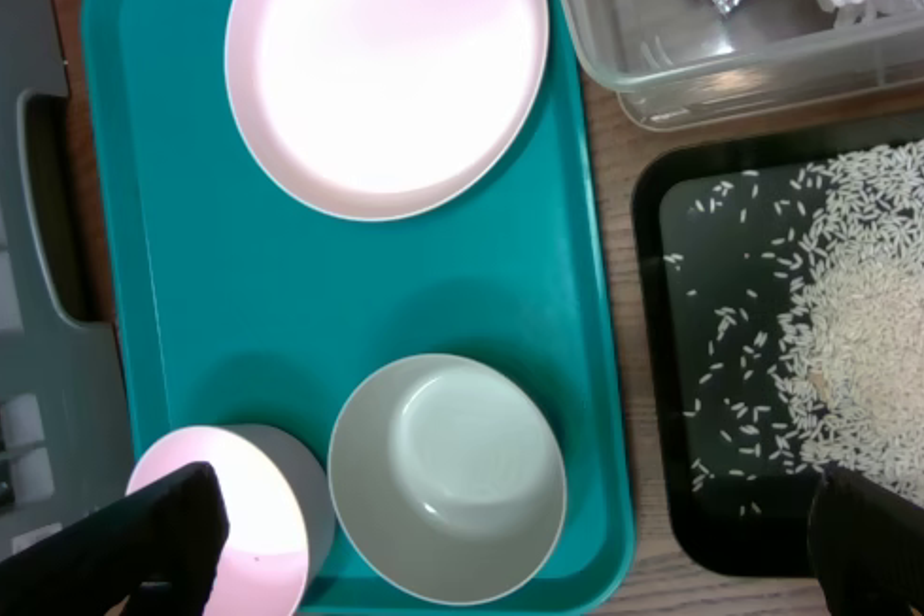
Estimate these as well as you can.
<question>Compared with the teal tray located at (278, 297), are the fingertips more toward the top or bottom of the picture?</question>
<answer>The fingertips are closer to the bottom edge than the teal tray located at (278, 297).</answer>
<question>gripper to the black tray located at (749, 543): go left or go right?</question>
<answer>Confirmed: right.</answer>
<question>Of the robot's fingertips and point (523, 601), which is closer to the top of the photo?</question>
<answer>The robot's fingertips are closer to the top edge than point (523, 601).</answer>
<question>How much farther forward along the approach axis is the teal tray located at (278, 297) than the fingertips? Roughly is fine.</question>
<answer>25 cm more.</answer>
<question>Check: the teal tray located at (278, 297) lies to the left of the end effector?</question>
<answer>yes</answer>
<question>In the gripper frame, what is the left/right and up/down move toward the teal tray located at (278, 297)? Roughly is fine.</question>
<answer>Aligning the claw with the teal tray located at (278, 297) in gripper coordinates takes 14 cm to the left and 9 cm down.</answer>
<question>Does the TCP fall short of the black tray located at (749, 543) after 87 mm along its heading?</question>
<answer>yes</answer>
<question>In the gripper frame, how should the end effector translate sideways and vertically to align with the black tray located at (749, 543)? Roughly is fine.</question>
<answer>Move the gripper 11 cm to the right and 17 cm down.</answer>
